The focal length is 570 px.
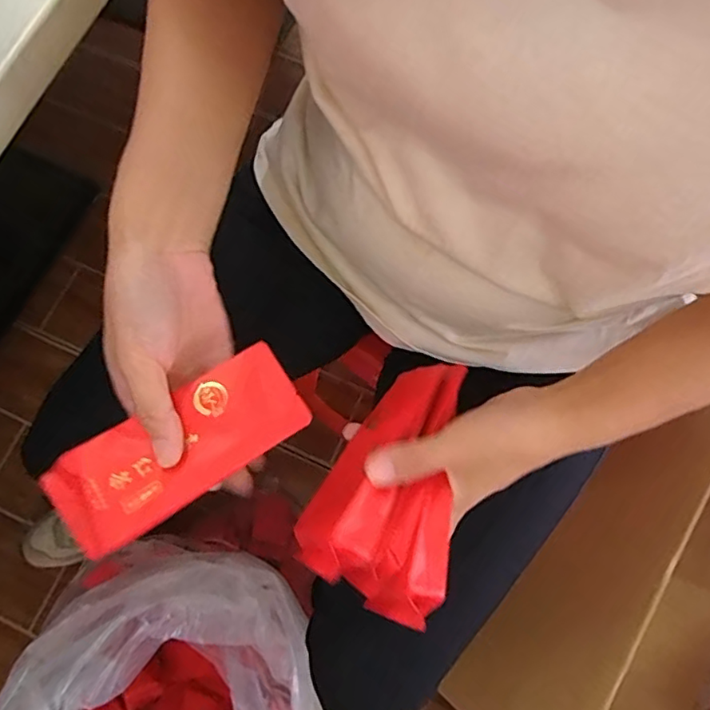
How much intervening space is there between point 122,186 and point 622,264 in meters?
0.258

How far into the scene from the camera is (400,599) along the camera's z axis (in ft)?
1.045

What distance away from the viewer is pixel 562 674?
2.089 ft

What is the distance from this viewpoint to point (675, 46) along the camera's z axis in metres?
0.184

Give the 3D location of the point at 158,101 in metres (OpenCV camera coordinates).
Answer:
(-0.109, -0.140, 0.310)

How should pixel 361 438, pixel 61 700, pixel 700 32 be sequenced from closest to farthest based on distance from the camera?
pixel 700 32
pixel 361 438
pixel 61 700

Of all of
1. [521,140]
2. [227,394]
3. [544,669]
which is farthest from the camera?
[544,669]

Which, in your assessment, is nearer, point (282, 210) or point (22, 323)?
point (282, 210)

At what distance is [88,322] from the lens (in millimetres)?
1137

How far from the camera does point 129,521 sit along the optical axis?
0.294 meters

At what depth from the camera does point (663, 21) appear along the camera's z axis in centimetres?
18.1

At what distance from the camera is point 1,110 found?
0.332 m

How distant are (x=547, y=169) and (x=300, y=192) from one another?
8.98 inches

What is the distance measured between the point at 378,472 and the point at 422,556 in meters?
0.055

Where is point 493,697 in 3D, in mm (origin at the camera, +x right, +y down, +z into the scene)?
(159, 393, 660)

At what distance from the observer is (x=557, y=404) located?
33.4 cm

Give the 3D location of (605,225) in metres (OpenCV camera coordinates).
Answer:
(0.106, -0.055, 0.245)

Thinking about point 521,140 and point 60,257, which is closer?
point 521,140

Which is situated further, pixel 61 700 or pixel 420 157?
pixel 61 700

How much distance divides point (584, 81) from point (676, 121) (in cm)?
3.4

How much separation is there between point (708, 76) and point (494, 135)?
7.5 centimetres

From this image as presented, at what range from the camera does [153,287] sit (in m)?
0.295

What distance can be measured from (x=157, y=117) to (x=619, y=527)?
2.230ft
